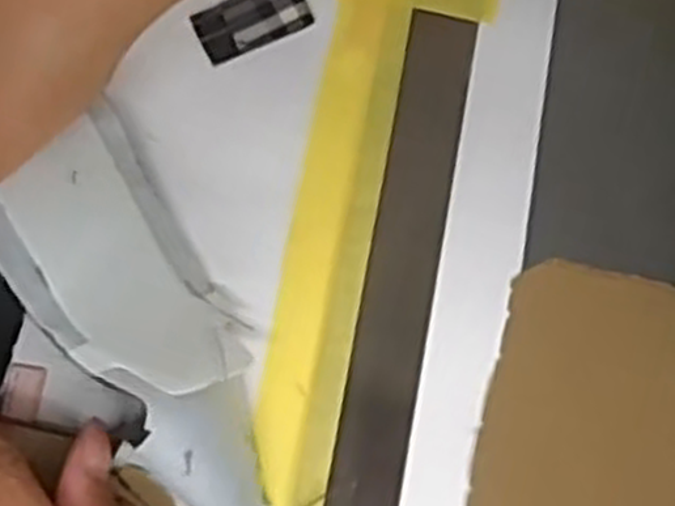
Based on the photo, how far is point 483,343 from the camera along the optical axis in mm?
315

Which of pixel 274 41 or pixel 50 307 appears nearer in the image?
pixel 50 307

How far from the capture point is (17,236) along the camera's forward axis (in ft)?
0.899

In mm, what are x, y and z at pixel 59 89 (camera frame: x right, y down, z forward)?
(-69, -41, 254)

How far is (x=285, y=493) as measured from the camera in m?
0.300

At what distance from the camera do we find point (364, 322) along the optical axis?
311 millimetres

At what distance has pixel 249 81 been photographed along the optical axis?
0.326 metres

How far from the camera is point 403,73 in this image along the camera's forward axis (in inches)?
13.09

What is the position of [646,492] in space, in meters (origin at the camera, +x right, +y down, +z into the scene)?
(0.087, 0.067, 0.304)

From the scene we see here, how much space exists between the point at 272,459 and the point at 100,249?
3.05 inches

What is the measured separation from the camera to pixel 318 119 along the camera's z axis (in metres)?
0.326

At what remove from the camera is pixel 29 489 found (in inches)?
10.18

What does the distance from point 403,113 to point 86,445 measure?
139mm

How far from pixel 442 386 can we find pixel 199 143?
0.105m

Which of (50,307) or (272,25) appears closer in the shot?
(50,307)

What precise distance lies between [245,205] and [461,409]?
8.9 cm

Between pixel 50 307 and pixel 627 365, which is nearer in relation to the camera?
pixel 50 307

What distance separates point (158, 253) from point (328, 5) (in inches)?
3.90

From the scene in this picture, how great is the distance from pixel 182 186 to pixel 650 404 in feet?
0.501

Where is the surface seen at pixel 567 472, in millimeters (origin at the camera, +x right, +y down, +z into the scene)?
(65, 62, 305)

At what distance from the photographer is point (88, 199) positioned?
0.292 m
